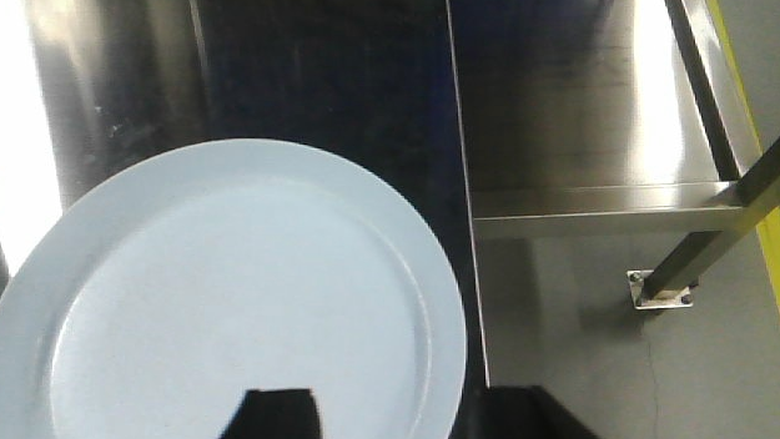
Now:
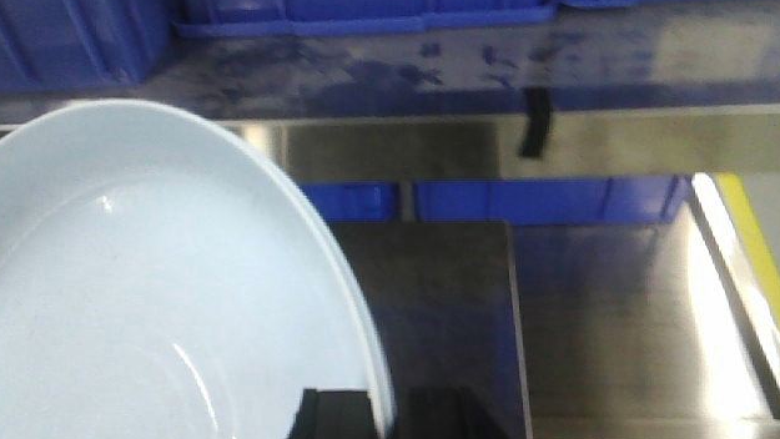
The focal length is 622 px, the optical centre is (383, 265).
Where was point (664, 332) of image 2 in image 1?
[613, 92]
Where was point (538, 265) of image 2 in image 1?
[476, 24]
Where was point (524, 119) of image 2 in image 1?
out of view
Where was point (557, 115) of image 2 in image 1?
out of view
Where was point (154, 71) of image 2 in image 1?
out of view
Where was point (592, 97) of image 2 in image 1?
out of view
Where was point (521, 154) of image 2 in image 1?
out of view
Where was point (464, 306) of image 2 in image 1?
[377, 17]
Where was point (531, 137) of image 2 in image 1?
out of view
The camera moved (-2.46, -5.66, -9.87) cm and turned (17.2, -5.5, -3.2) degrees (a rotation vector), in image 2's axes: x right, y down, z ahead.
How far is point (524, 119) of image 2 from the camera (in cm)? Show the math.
Same point in image 1: out of view, so can't triangulate
Estimated depth: about 43.4 cm
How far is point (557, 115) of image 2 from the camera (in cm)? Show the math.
Same point in image 1: out of view, so can't triangulate
Estimated depth: about 43.0 cm
